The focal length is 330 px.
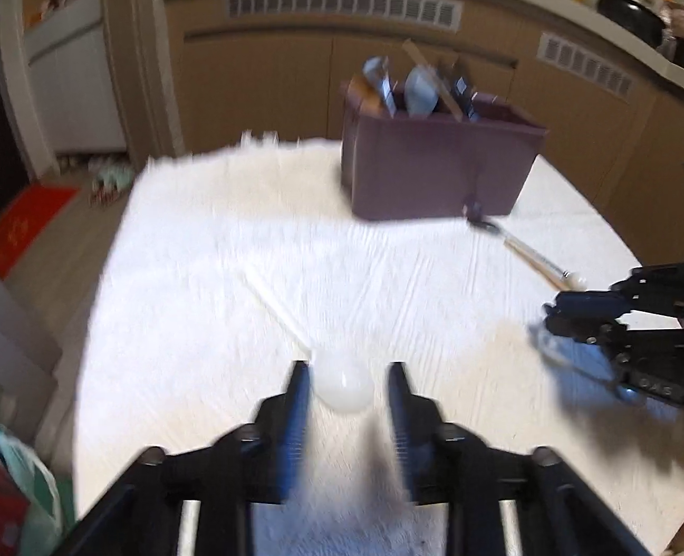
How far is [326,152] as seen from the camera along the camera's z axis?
0.37 meters

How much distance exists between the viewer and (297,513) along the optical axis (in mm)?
135

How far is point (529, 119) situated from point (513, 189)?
0.254 feet

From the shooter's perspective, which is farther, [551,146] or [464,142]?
[551,146]

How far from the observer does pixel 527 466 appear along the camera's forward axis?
0.197ft

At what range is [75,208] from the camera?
3.689 feet

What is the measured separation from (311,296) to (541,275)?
0.679 feet

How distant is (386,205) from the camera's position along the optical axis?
26.9 centimetres

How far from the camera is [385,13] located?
555mm

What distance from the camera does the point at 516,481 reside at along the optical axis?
58 mm

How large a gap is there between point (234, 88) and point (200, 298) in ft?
2.65

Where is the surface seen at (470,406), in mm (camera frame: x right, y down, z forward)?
(79, 79, 179)

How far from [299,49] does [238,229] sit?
66.2 centimetres

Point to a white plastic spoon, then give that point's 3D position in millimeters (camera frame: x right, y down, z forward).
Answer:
(344,387), at (1, 65, 185)

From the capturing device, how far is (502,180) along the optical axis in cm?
27.0

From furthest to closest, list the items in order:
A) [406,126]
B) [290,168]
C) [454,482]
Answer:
1. [290,168]
2. [406,126]
3. [454,482]

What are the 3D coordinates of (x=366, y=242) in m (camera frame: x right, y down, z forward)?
(0.020, -0.029, 0.268)

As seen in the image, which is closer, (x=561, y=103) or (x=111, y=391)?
(x=111, y=391)
